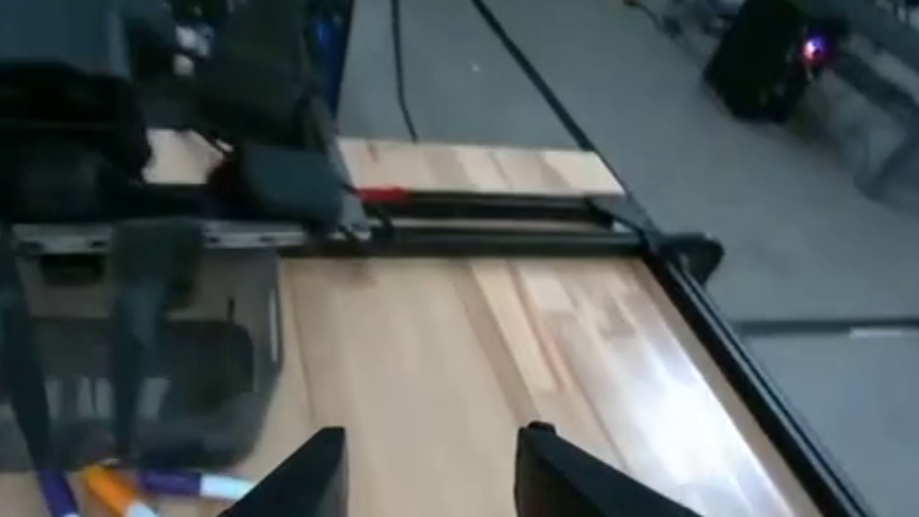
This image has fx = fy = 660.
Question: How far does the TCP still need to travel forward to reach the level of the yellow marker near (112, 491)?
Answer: Along where the gripper points, the separation between its tips and the yellow marker near (112, 491) is 8.6 in.

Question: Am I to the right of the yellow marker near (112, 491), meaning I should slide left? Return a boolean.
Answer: true

